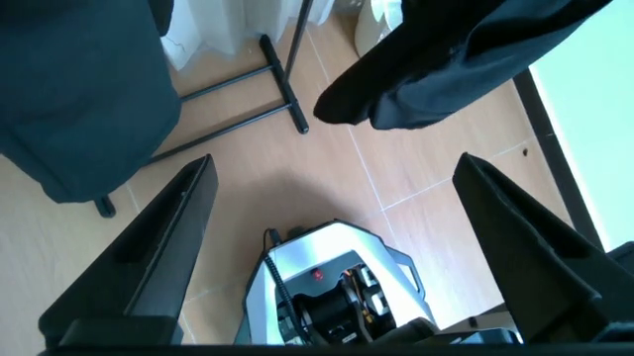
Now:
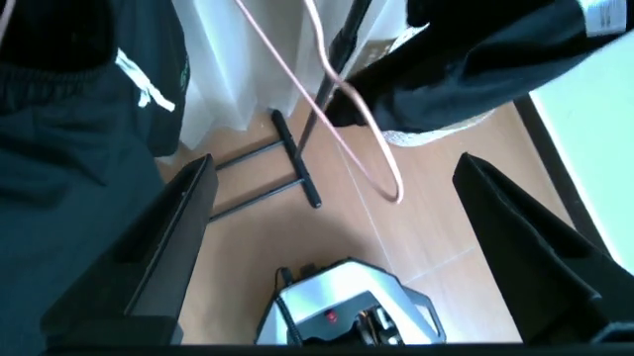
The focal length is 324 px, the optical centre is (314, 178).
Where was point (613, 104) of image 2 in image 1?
[590, 32]
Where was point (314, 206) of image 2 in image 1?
[301, 131]
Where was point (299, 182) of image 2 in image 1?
[287, 107]
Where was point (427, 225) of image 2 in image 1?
[410, 154]
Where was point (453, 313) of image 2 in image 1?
[431, 236]
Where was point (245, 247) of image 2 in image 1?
[233, 169]
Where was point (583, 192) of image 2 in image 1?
[557, 125]
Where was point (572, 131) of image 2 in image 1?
[550, 64]
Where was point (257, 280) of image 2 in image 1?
[245, 200]
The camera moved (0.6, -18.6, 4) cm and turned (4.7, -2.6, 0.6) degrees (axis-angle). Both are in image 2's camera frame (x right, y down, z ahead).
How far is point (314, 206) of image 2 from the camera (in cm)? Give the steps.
In image 1: (301, 131)
Lens distortion: small
With the camera's turn undone = (301, 131) rotated by (-4.7, 2.6, -0.6) degrees = (315, 158)
Disparity in y = 158 − 206 = -48 px
Pixels from centre = 158 − 178 = -20 px
Depth = (focal length × move down − pixels from centre × move ahead) ÷ disparity = (324 × (-18.6) − (-20) × 4) ÷ (-48) = (-6026.4 − (-80)) ÷ (-48) = -5946.4 ÷ (-48) = 123.9 cm
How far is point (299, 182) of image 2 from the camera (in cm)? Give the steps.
In image 1: (287, 107)
Lens distortion: small
With the camera's turn undone = (287, 107) rotated by (-4.7, 2.6, -0.6) degrees = (301, 135)
Disparity in y = 135 − 182 = -47 px
Pixels from centre = 135 − 178 = -43 px
Depth = (focal length × move down − pixels from centre × move ahead) ÷ disparity = (324 × (-18.6) − (-43) × 4) ÷ (-47) = (-6026.4 − (-172)) ÷ (-47) = -5854.4 ÷ (-47) = 124.6 cm
